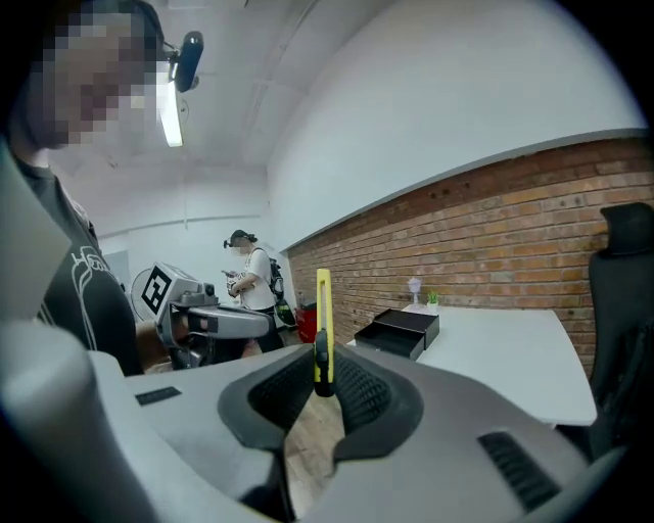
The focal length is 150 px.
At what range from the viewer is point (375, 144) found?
792mm

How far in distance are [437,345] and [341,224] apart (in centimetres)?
115.9

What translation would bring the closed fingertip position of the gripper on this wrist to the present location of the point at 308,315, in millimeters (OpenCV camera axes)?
(-228, 588, 1774)

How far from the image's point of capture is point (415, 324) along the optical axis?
1.686ft

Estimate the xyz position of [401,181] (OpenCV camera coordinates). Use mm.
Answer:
(403, -452, 730)

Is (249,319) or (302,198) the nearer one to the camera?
(249,319)

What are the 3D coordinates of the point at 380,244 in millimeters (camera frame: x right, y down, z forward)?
(385, -141, 1061)

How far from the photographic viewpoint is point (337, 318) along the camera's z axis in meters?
1.62

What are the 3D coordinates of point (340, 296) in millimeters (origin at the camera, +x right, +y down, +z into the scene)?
(141, 327, 1526)

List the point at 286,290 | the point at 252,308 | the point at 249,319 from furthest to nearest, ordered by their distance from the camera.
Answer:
the point at 286,290 → the point at 252,308 → the point at 249,319

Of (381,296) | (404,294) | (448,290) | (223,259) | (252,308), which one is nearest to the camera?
(448,290)

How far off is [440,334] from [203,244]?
8.657 ft

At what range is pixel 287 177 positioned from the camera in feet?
5.92

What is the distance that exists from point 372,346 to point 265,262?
1.25 m

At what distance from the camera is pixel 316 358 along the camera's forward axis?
105mm

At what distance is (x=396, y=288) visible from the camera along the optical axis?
99.3cm

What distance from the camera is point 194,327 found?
0.16 metres

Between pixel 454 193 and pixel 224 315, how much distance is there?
3.271ft

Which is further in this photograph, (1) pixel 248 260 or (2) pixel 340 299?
(2) pixel 340 299

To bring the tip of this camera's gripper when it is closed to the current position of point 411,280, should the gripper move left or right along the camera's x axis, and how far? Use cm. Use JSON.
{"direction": "right", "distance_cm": 49.2}

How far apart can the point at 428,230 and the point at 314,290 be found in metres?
1.50

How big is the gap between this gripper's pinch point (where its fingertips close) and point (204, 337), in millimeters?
175

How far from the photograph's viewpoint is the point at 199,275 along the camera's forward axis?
5.826ft

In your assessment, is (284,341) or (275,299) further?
(284,341)

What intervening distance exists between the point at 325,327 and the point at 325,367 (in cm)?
3.0

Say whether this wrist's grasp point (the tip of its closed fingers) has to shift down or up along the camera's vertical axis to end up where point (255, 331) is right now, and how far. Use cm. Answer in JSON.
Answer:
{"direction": "down", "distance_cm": 2.9}

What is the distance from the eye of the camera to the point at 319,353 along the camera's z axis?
106mm
